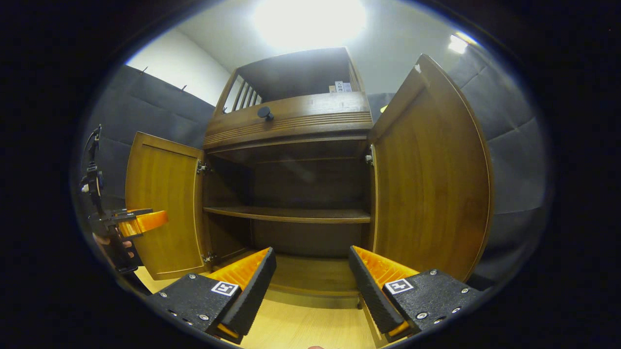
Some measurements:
Input: depth check: the bottom board @ [315, 272] vs the cabinet @ [290, 125], which is farther
Output: the bottom board
Input: I need the actual distance from the cabinet @ [290, 125] to the bottom board @ [315, 272], not the on-screen one.
Output: around 0.546 meters
Input: At what distance from the camera does point [423, 130] appear?
Output: around 0.135 meters
Input: What depth does the camera see point [277, 168] at?
Output: around 0.689 meters
Input: I want the depth gap: how far behind point [434, 175] is point [203, 148]?
Output: around 0.307 meters
Input: If I'm looking through this camera, how far away is point [378, 258]?
Output: around 0.103 meters
Input: Camera distance of point [431, 122]?
Output: around 0.117 meters
